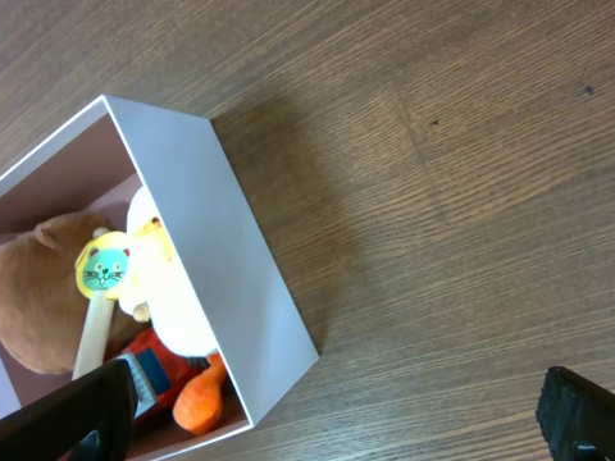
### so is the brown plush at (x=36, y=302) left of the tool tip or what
yes

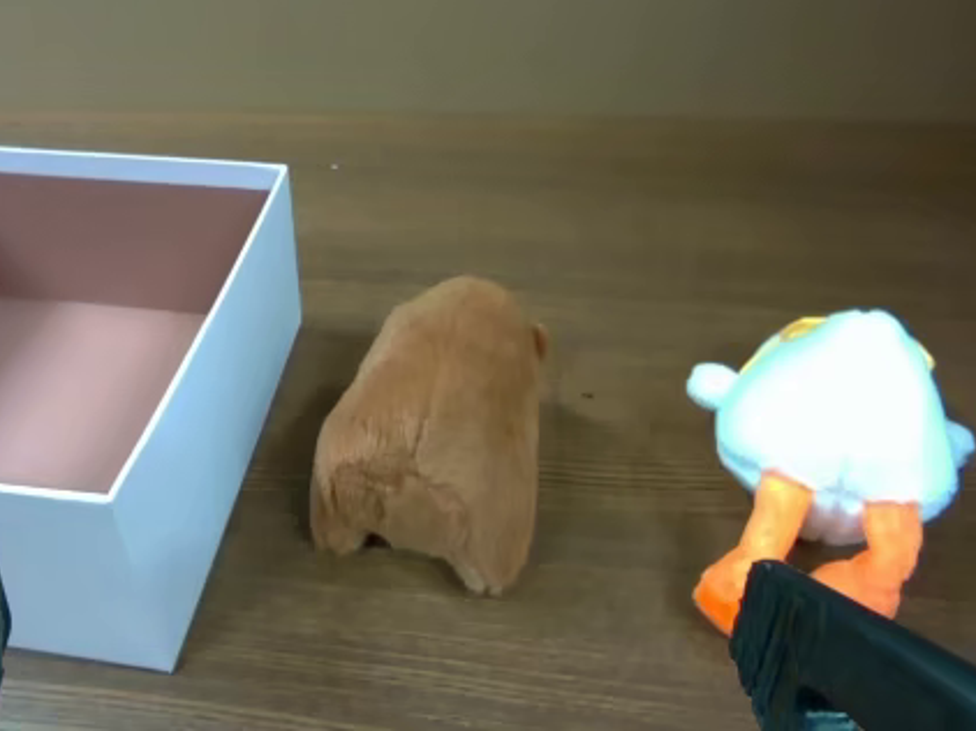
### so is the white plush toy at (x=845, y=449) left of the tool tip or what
no

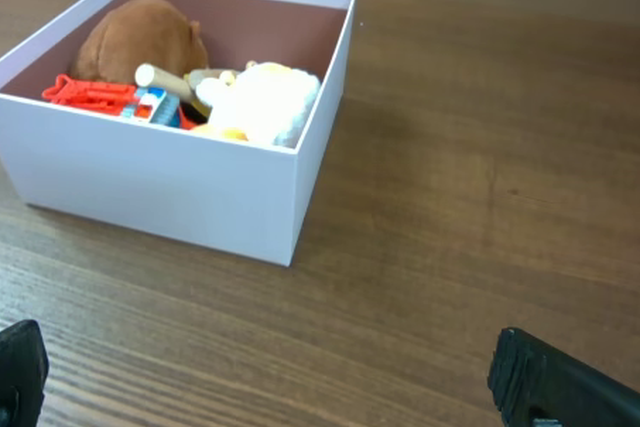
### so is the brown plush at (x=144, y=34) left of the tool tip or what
yes

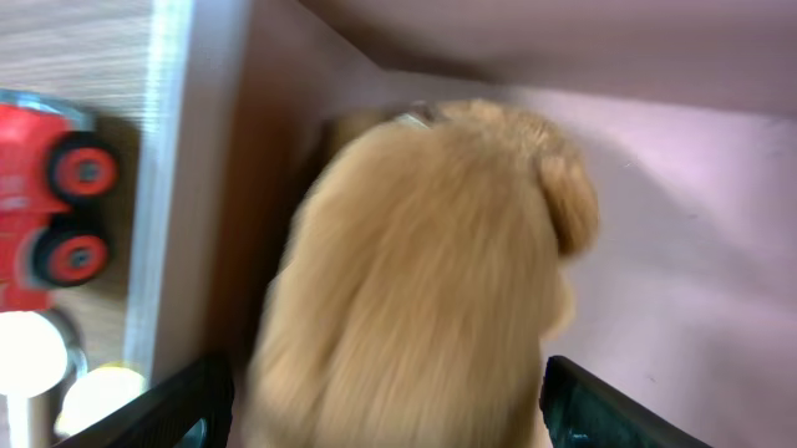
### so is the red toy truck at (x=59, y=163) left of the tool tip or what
yes

